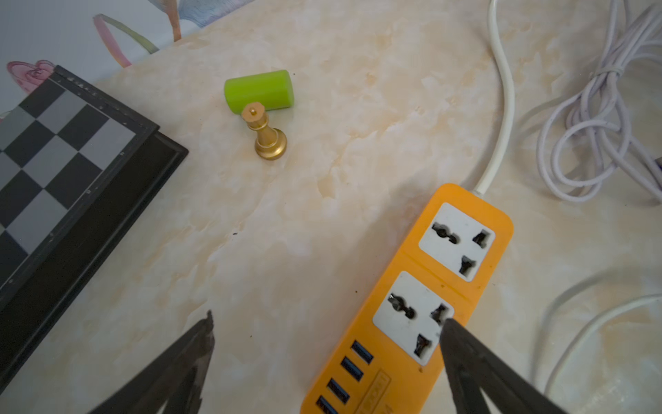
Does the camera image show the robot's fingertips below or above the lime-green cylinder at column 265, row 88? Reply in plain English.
The robot's fingertips appear below the lime-green cylinder at column 265, row 88 in the camera image.
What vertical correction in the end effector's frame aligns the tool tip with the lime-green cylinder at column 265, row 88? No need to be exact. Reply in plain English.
Move 79mm up.
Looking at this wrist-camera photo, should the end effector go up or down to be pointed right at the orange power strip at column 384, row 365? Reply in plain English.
The answer is down.
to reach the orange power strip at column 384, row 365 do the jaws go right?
yes
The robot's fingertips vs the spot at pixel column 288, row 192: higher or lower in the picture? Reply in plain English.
In the picture, the robot's fingertips appear lower than the spot at pixel column 288, row 192.
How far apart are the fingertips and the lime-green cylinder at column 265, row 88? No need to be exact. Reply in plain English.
187mm away.
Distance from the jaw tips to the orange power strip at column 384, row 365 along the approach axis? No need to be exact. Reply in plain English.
Close to 13mm.
